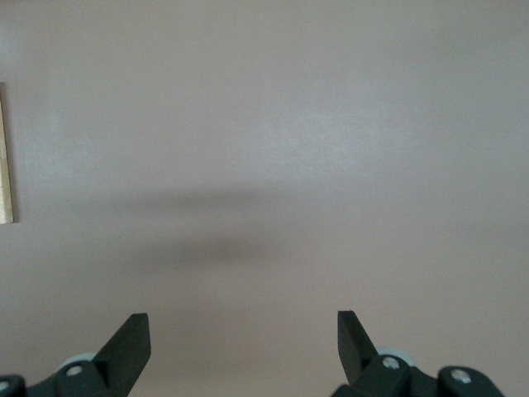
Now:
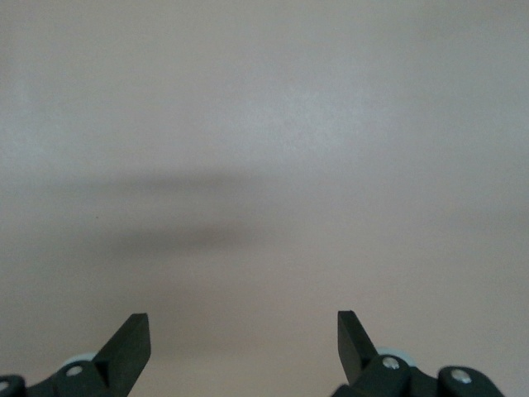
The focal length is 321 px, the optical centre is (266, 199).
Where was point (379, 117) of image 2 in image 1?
[396, 136]
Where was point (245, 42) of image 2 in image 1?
[261, 67]
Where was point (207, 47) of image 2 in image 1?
[224, 73]
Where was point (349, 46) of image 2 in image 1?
[363, 68]
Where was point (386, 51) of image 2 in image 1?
[401, 71]
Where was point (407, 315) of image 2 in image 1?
[430, 339]
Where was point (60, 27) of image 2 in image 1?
[90, 60]
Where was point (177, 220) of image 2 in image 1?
[195, 240]
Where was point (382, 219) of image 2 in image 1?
[401, 239]
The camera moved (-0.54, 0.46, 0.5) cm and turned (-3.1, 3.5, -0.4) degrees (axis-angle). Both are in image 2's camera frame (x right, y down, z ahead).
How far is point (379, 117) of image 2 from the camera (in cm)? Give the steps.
In image 1: (396, 136)
Lens distortion: small
With the camera's turn undone = (396, 136) rotated by (3.1, -3.5, 0.4) degrees = (376, 120)
Shift in x = 376 − 379 = -3 px, too small to triangulate
Depth ≈ 54.0 cm
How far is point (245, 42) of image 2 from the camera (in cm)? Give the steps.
In image 1: (261, 67)
Lens distortion: small
With the camera's turn undone = (261, 67) rotated by (3.1, -3.5, 0.4) degrees = (242, 46)
Shift in y = 46 − 42 = 4 px, too small to triangulate
Depth ≈ 51.2 cm
